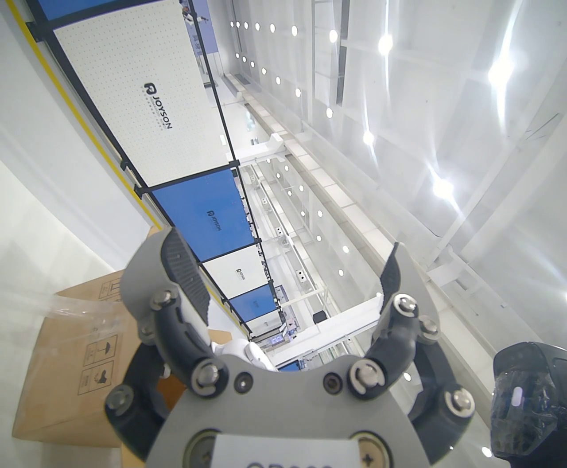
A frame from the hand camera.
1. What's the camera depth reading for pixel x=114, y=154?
About 204 cm from the camera.
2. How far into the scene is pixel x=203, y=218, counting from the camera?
Approximately 287 cm.
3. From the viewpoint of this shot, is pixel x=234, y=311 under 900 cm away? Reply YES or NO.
YES
